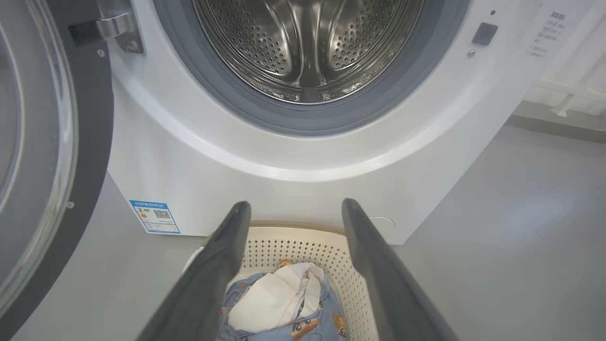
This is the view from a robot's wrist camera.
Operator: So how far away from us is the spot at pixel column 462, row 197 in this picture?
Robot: About 0.733 metres.
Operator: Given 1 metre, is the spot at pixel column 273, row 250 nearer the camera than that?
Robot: Yes.
